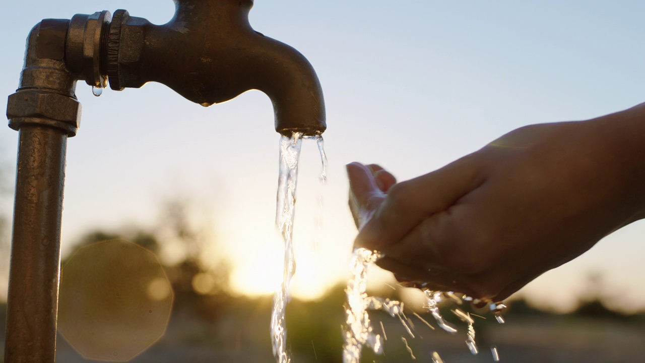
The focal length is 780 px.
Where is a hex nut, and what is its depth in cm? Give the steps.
Position in the image: (44, 107)
Edge pixels: (7, 102), (80, 110)
Size in the image = √((80 - 7)² + (110 - 102)²) = 73 px
Physical size ≈ 3.3 cm
Distance from the camera = focal length × physical size / size in the image = 780 × 3.3 / 73 = 35.3 cm
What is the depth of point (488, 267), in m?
0.289
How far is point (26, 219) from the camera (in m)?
0.339
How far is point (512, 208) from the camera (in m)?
0.280
